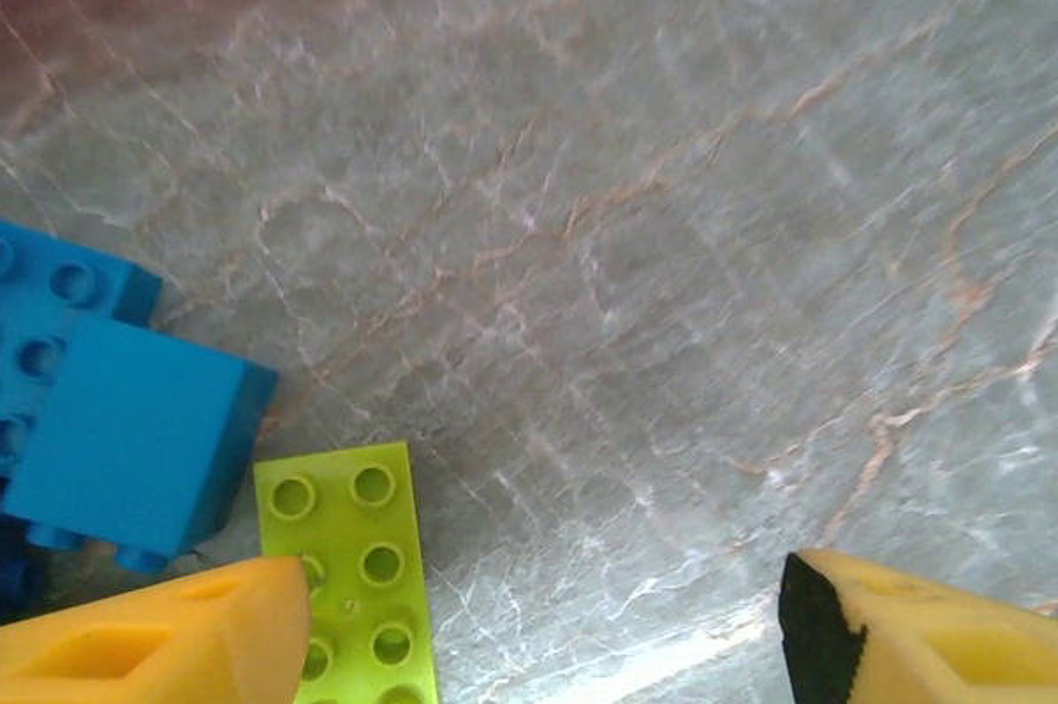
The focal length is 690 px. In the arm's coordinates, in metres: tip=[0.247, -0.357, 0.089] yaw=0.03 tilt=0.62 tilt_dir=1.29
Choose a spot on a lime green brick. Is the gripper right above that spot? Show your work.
Lime green brick: pixel (352, 586)
Spot straight below the gripper: (474, 520)
Error right in the image ≈ -0.027 m
Error up in the image ≈ -0.010 m
Image right, in the arm's axes = (cos(yaw), sin(yaw)) = (cos(0.03), sin(0.03)) = (1.000, 0.030)
Image up, in the arm's axes = (-sin(yaw), cos(yaw)) = (-0.030, 1.000)
Move = error right × image right + error up × image up = -0.027 × (1.000, 0.030) + (-0.010) × (-0.030, 1.000) = (-0.027, -0.011) m
New position = tip + move = (0.247, -0.357) + (-0.027, -0.011) = (0.220, -0.368) m
Distance to move = √((-0.027)² + (-0.011)²) = 0.029 m
Lined up (within 0.02 m)? 0.029 ≥ 0.02, so no
